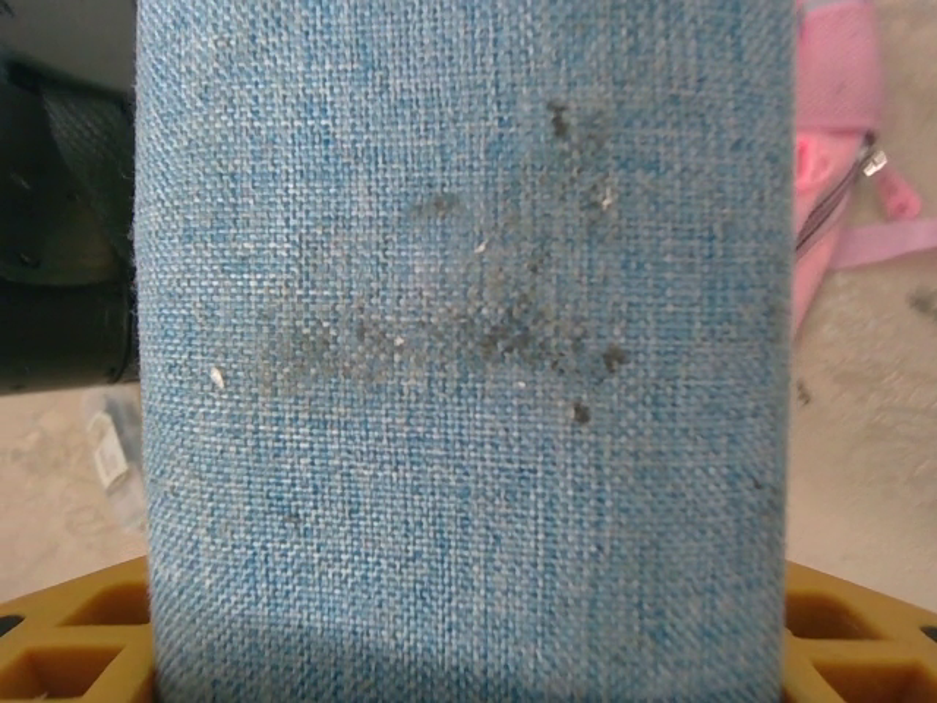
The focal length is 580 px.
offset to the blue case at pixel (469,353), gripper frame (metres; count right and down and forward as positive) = 0.000, -0.050, -0.024
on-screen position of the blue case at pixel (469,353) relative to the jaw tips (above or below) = above
